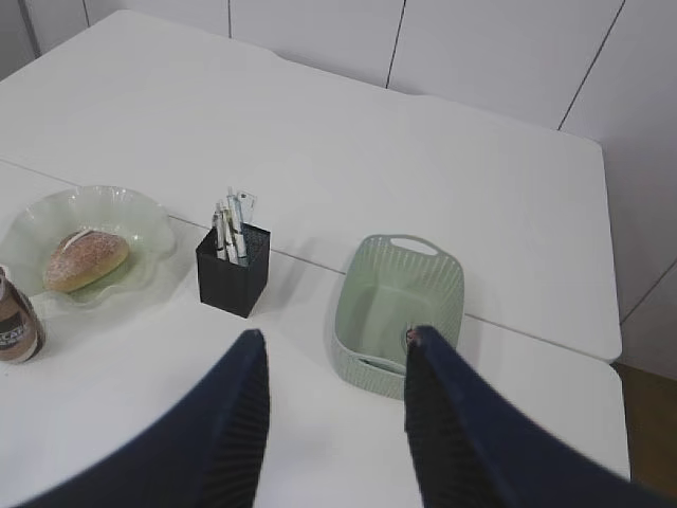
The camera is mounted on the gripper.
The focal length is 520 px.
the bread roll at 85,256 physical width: 7.1 centimetres.
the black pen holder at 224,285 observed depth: 68.5 centimetres.
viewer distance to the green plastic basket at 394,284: 78.4 centimetres.
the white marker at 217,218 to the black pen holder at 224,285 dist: 8.9 centimetres.
